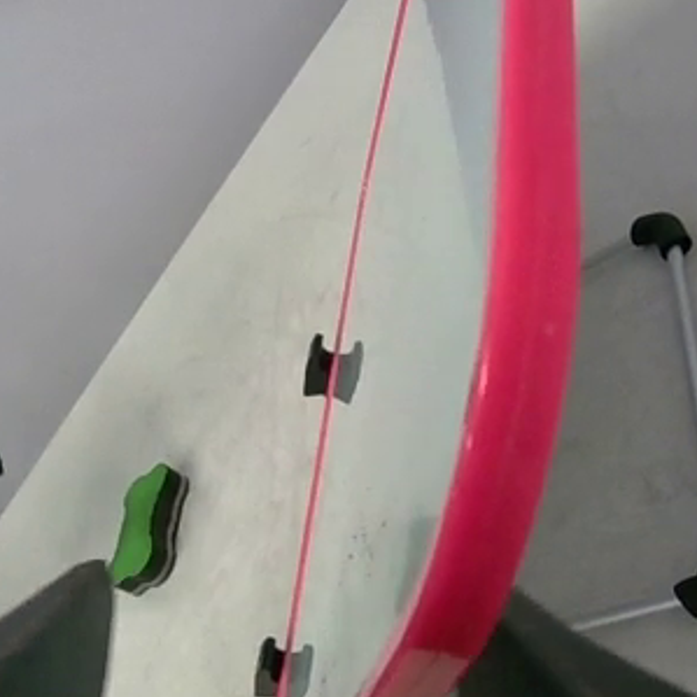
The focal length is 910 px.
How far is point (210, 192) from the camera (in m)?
0.775
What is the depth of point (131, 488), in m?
0.535
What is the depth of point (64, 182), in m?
0.729
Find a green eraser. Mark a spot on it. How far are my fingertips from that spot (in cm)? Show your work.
Where the fingertips would meet: at (276, 588), depth ≈ 14.9 cm
Green eraser: at (155, 497), depth ≈ 50.4 cm
Ahead = object depth - fingertip depth = 50.4 - 14.9 = 35.5 cm
Right of the fingertips ≈ -7.0 cm
Down from the fingertips ≈ -0.8 cm
Total distance = √(ahead² + right² + down²) = √(35.5² + (-7.0)² + (-0.8)²) = 36.2 cm
